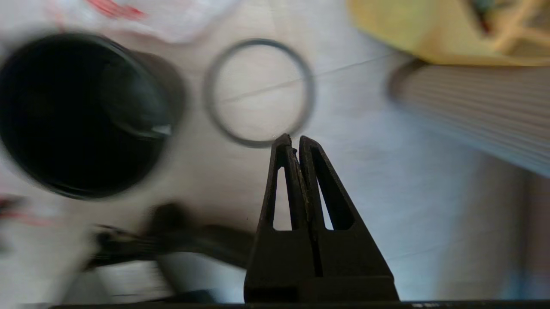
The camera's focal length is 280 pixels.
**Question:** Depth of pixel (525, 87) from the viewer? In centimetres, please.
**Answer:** 33.6

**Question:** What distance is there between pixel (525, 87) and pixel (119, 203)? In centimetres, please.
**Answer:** 84.2

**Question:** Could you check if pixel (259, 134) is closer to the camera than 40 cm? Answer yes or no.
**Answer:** no

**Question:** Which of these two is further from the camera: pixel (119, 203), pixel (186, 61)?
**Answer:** pixel (119, 203)

